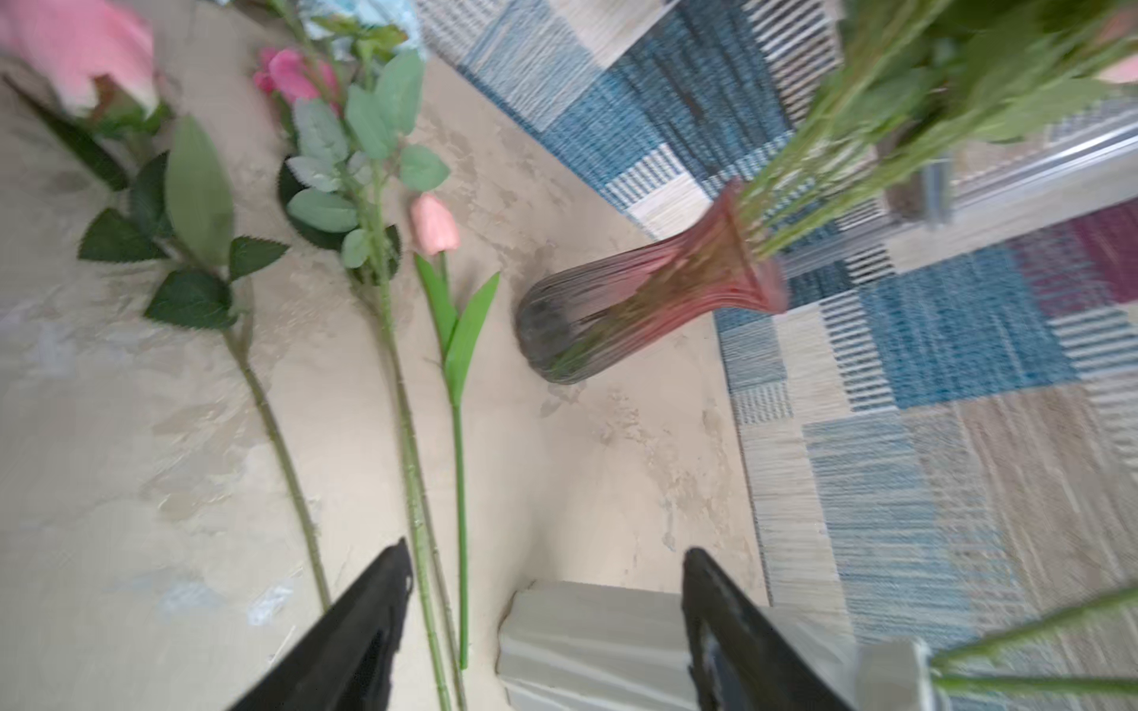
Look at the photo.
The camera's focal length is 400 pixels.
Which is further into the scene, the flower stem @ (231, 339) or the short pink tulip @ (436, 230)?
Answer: short pink tulip
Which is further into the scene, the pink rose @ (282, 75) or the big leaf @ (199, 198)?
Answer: pink rose
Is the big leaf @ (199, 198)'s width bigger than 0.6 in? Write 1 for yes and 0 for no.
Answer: 1
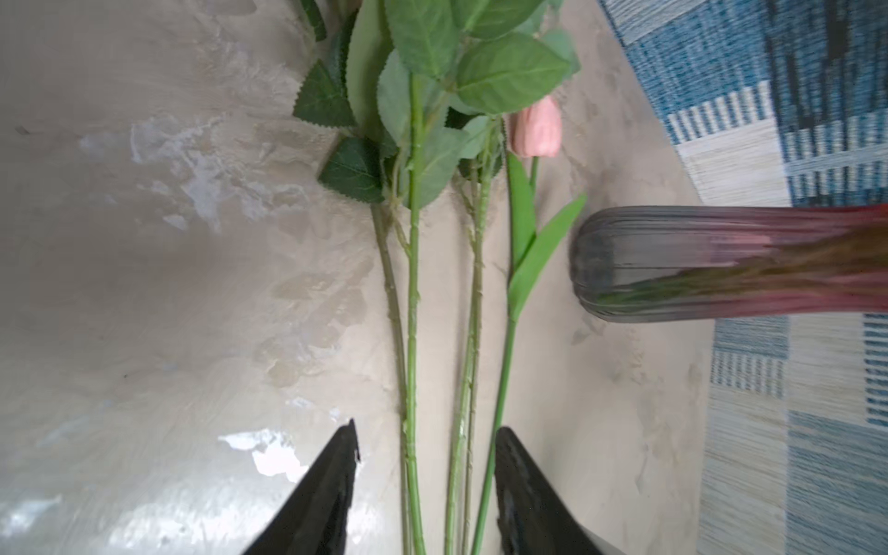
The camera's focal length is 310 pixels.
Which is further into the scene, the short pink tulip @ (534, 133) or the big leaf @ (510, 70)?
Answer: short pink tulip
